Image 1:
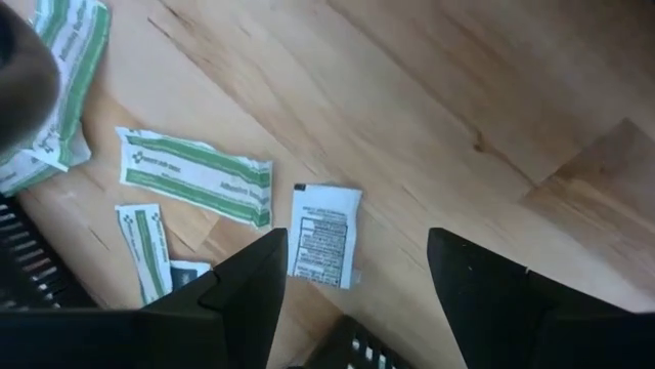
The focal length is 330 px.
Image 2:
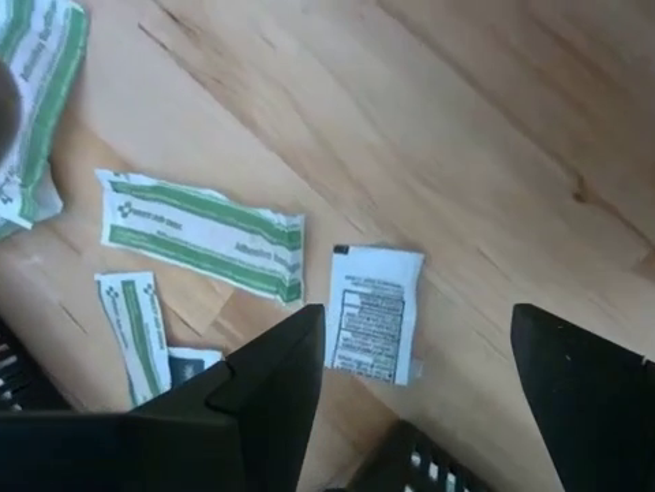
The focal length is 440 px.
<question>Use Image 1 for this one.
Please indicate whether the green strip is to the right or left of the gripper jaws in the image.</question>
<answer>left</answer>
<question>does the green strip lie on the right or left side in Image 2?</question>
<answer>left</answer>
